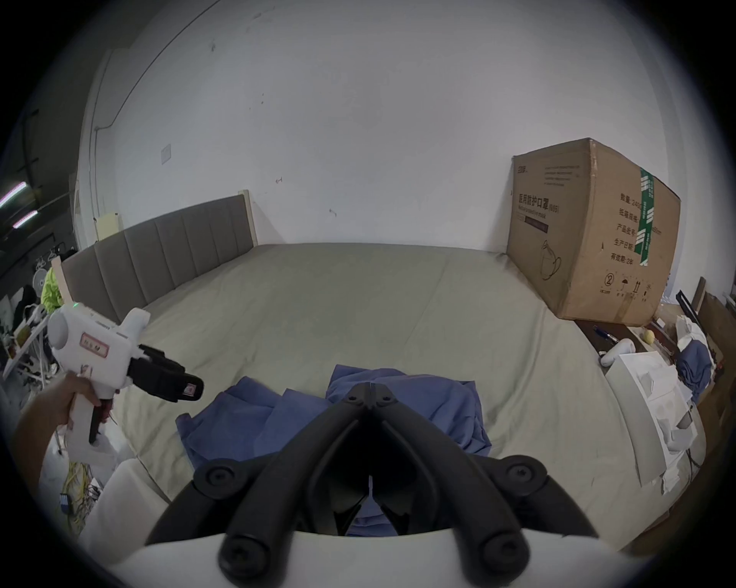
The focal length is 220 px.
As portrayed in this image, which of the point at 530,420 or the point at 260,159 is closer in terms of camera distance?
the point at 530,420

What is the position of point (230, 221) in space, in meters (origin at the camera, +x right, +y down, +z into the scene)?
(-0.807, -0.428, 1.073)

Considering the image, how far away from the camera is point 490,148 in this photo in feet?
2.520

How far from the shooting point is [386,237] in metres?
1.121

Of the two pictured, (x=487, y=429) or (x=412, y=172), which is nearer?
(x=487, y=429)

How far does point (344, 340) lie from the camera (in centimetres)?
44.5

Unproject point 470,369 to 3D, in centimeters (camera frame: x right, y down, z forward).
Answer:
(18.5, 13.6, 34.9)

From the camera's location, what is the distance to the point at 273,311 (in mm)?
552

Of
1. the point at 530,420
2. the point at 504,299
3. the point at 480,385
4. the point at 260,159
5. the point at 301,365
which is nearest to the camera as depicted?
the point at 530,420

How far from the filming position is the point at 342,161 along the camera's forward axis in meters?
0.987

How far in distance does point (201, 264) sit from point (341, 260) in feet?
2.484

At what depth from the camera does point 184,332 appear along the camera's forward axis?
465 millimetres

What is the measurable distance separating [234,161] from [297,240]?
742 mm

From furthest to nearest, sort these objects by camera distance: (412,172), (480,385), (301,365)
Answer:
(412,172)
(301,365)
(480,385)

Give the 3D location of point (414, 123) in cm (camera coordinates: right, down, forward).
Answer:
(22.1, -80.8, 81.3)

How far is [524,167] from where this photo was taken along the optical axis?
2.150ft

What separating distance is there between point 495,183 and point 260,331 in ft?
3.688

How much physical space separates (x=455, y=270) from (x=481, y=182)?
0.507m

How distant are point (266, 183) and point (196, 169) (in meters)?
0.798

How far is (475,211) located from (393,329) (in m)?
0.816

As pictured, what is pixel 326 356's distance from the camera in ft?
1.316

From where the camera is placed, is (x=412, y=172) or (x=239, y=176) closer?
(x=412, y=172)

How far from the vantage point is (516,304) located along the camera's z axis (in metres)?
0.532
